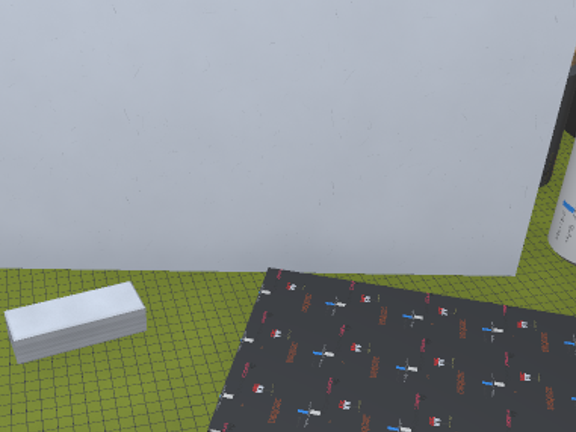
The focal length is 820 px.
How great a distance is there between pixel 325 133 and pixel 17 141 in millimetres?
202

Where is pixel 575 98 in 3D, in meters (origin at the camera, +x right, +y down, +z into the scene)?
(0.678, -0.276, 2.002)

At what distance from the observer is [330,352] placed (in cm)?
50.5

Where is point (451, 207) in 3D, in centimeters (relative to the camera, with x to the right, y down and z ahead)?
(11.3, -0.6, 57.8)

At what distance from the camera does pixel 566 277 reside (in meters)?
0.615

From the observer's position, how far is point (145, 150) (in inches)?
21.34

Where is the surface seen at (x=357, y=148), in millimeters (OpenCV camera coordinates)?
(46, -44, 550)

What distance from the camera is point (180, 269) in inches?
23.43

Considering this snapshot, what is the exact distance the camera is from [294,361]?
0.497 metres

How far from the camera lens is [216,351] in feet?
1.720

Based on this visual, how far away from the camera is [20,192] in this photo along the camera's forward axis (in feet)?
1.818

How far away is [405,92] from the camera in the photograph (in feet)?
1.739

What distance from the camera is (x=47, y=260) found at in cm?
58.5
